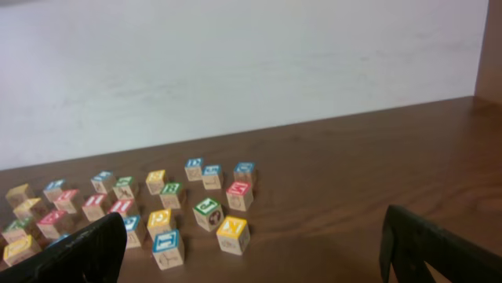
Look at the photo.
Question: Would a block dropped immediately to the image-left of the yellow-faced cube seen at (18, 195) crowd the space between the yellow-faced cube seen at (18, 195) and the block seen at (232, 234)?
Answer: No.

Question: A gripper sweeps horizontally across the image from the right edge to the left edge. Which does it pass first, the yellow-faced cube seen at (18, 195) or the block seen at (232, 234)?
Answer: The block.

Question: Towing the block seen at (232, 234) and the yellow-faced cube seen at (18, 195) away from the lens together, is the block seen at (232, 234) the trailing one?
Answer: Yes.

